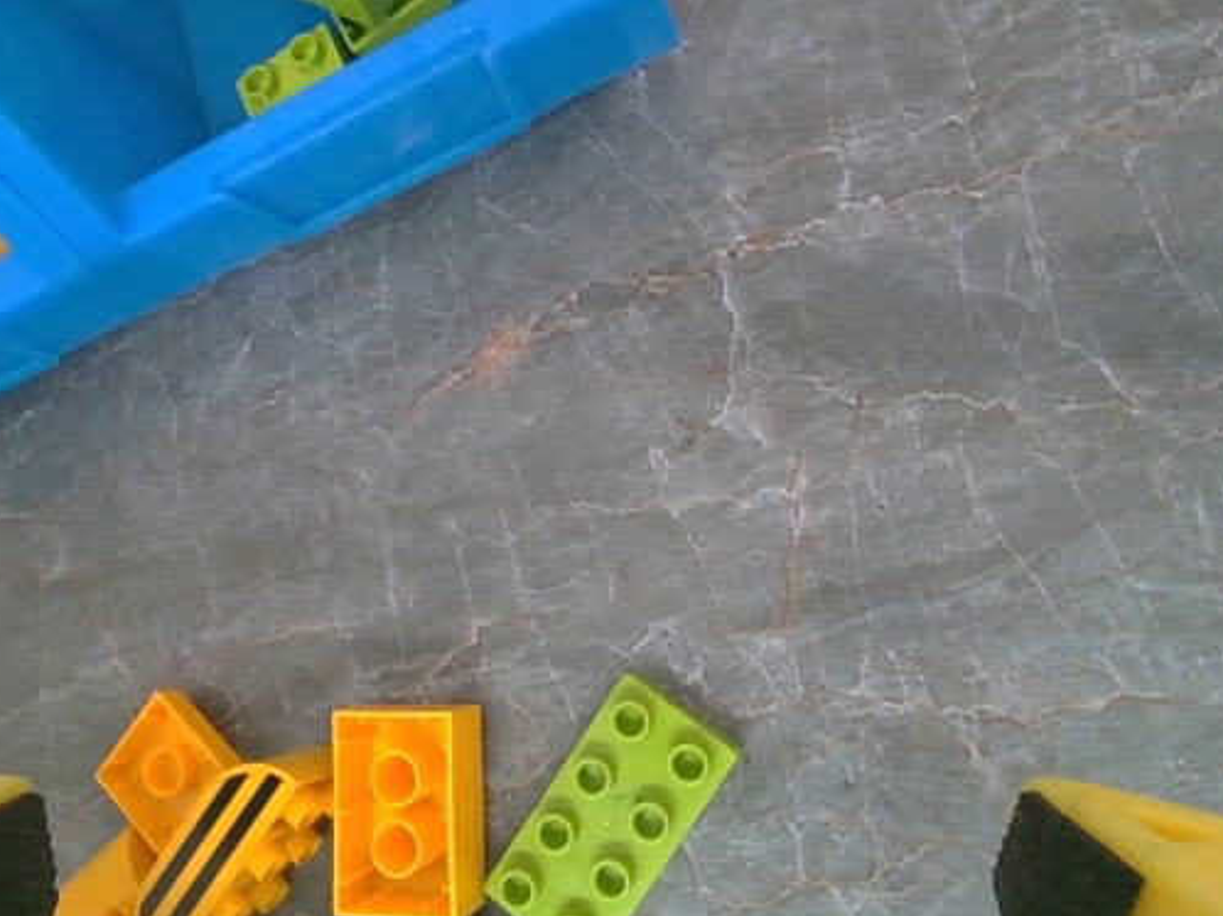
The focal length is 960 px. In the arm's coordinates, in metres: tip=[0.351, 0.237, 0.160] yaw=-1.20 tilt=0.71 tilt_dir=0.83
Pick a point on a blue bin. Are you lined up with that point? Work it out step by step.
Blue bin: at (367, 101)
Spot straight below the gripper: (741, 710)
Offset right in the image: about -0.069 m
Offset up in the image: about 0.137 m
Image right, in the arm's axes = (cos(yaw), sin(yaw)) = (cos(-1.20), sin(-1.20)) = (0.362, -0.932)
Image up, in the arm's axes = (-sin(yaw), cos(yaw)) = (0.932, 0.362)
Move = offset right * image right + offset up * image up = -0.069 * (0.362, -0.932) + 0.137 * (0.932, 0.362) = (0.103, 0.114) m
New position = tip + move = (0.351, 0.237) + (0.103, 0.114) = (0.454, 0.351) m
Length of the move = sqrt(0.103^2 + 0.114^2) = 0.154 m
Lined up (within 0.02 m)? 0.154 >= 0.02, so no
